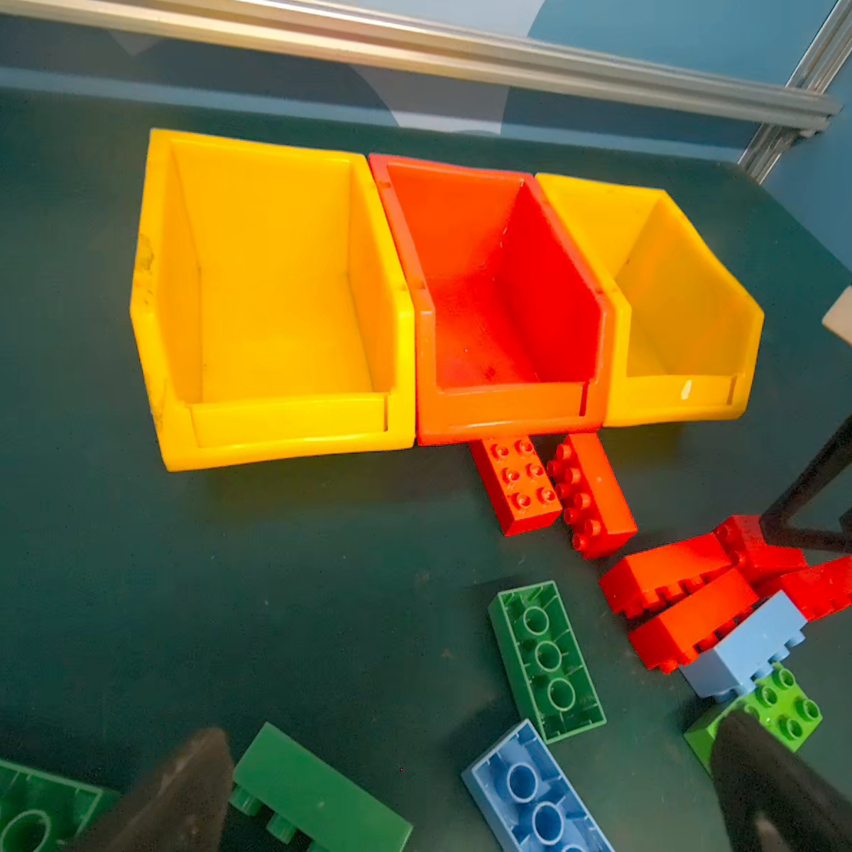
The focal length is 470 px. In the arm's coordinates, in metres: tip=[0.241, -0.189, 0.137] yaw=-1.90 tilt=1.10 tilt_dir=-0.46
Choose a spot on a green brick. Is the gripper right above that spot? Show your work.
Green brick: pixel (318, 797)
Spot straight below the gripper: (379, 790)
Offset right in the image ≈ -0.025 m
Offset up in the image ≈ -0.003 m
Image right, in the arm's axes = (cos(yaw), sin(yaw)) = (cos(-1.90), sin(-1.90)) = (-0.323, -0.946)
Image up, in the arm's axes = (-sin(yaw), cos(yaw)) = (0.946, -0.323)
Move = offset right × image right + offset up × image up = -0.025 × (-0.323, -0.946) + (-0.003) × (0.946, -0.323) = (0.005, 0.025) m
Target = tip + move = (0.241, -0.189) + (0.005, 0.025) = (0.246, -0.164) m
Distance to move = √(0.005² + 0.025²) = 0.025 m
Lined up (within 0.02 m)? 0.025 ≥ 0.02, so no
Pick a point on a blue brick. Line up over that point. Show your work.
Blue brick: pixel (534, 797)
Spot straight below the gripper: (379, 790)
Offset right in the image ≈ 0.061 m
Offset up in the image ≈ -0.002 m
Image right, in the arm's axes = (cos(yaw), sin(yaw)) = (cos(-1.90), sin(-1.90)) = (-0.323, -0.946)
Image up, in the arm's axes = (-sin(yaw), cos(yaw)) = (0.946, -0.323)
Move = offset right × image right + offset up × image up = 0.061 × (-0.323, -0.946) + (-0.002) × (0.946, -0.323) = (-0.022, -0.057) m
Target = tip + move = (0.241, -0.189) + (-0.022, -0.057) = (0.219, -0.246) m
Distance to move = √((-0.022)² + (-0.057)²) = 0.061 m
Lined up already (within 0.02 m)? 0.061 ≥ 0.02, so no
